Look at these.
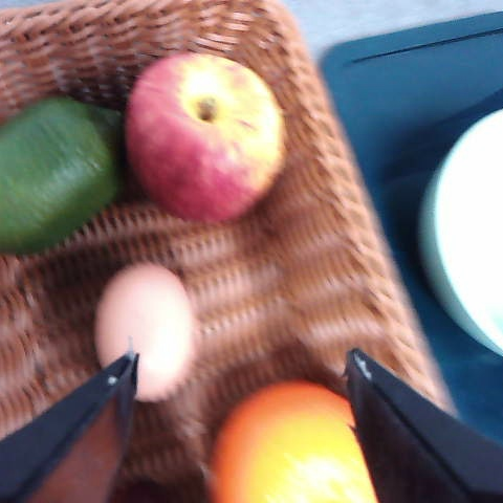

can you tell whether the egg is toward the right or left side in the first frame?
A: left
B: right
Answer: A
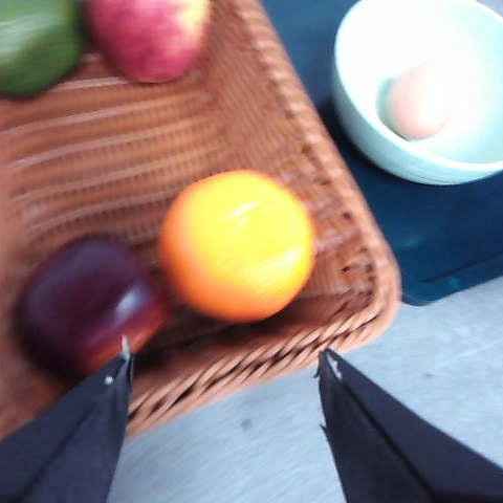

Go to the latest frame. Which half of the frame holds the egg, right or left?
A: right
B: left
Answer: A
